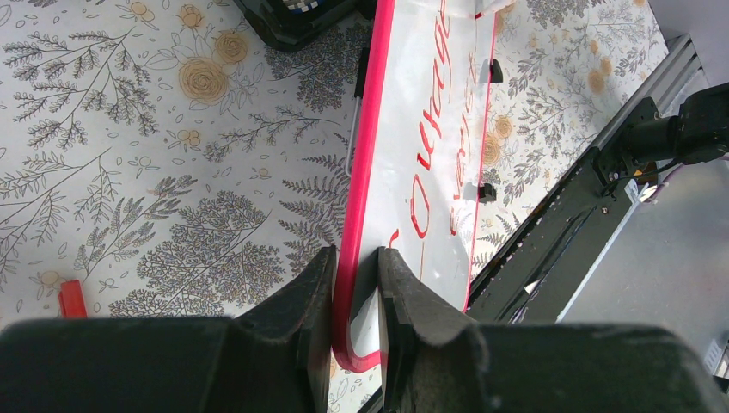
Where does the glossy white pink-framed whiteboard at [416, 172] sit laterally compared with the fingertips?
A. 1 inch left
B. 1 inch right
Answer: B
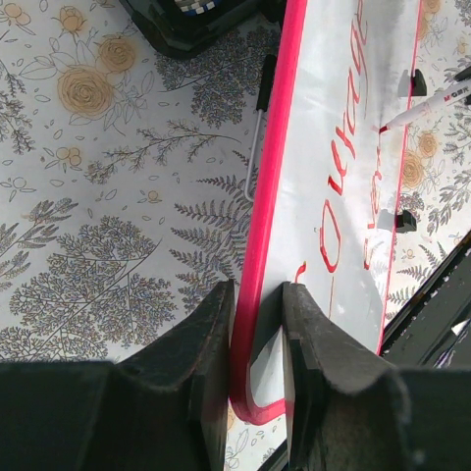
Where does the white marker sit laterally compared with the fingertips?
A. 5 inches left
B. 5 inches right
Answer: B
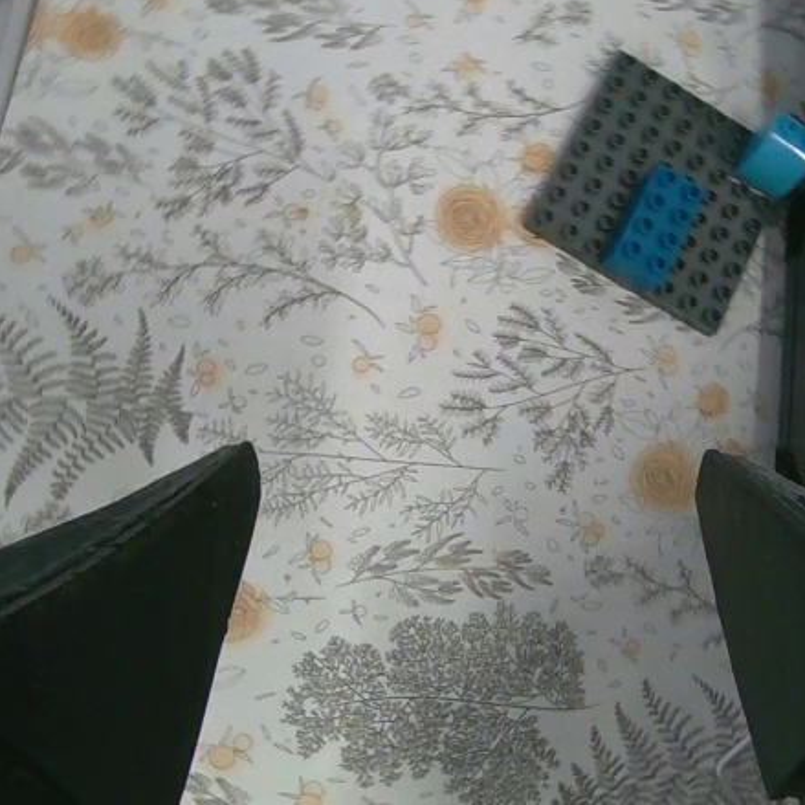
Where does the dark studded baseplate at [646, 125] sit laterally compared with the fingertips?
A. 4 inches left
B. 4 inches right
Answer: B
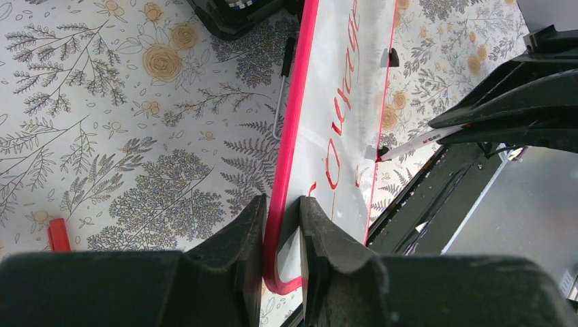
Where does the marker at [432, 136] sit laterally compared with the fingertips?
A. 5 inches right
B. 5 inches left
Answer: A
